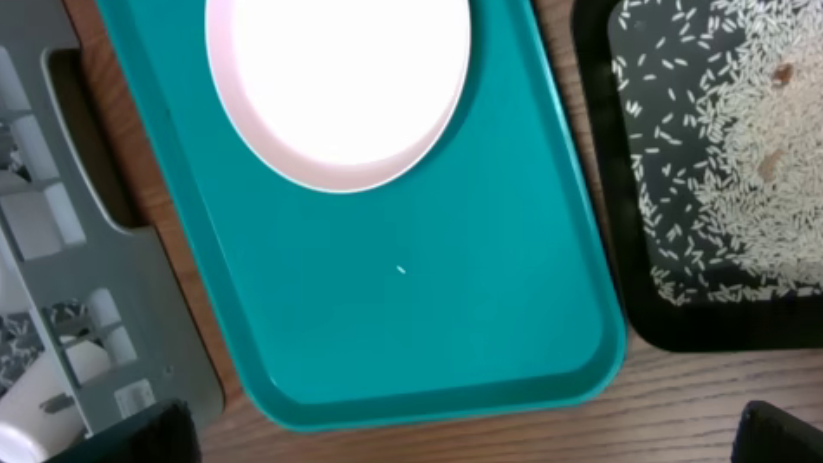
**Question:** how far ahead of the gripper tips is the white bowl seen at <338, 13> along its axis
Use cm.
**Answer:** 29.4 centimetres along the approach axis.

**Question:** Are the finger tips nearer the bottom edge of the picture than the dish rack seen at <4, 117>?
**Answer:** Yes.

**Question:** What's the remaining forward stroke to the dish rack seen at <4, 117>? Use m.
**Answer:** 0.308 metres more.

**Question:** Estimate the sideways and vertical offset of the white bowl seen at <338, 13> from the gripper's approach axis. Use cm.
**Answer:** It's 7.8 centimetres to the left and 4.7 centimetres up in the gripper's frame.

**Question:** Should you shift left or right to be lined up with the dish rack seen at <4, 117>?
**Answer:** left

